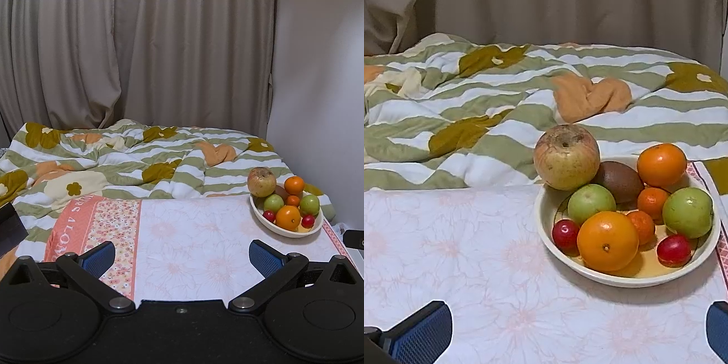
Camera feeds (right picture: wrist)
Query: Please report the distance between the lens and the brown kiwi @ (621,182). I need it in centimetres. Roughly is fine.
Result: It's about 46 centimetres away.
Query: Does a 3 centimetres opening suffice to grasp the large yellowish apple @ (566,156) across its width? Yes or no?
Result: no
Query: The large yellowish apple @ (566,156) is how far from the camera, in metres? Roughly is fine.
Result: 0.42 metres from the camera.
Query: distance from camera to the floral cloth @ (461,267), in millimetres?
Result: I'd say 415 millimetres.
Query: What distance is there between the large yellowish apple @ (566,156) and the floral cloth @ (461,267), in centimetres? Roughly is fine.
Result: Looks like 16 centimetres.
